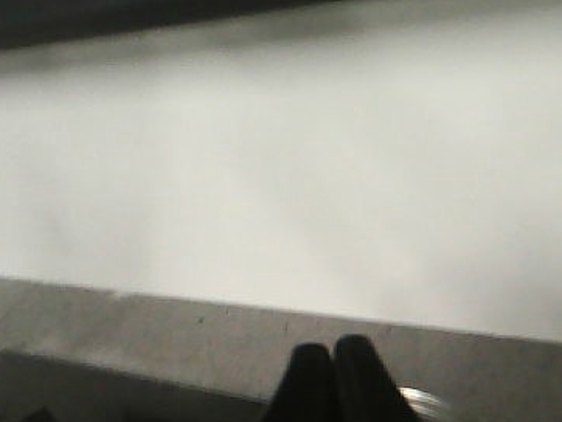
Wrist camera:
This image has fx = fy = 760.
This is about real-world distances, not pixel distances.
How much distance lies between point (559, 241) and point (500, 335), point to point? Reply in plain English. Straight-line distance, point (559, 241) to point (500, 335): 11.3 cm.
the depth at point (559, 241)? Reply in plain English. The depth of point (559, 241) is 51.0 cm.
Is the camera closer to point (213, 155) than to point (550, 44)? (Y/N) N
Tell me the distance between the camera and point (152, 421). Reply in plain English. The camera is separated from point (152, 421) by 66.0 cm.
Report the depth value at point (390, 253). Reply in plain English. The photo places point (390, 253) at a depth of 59.0 cm.
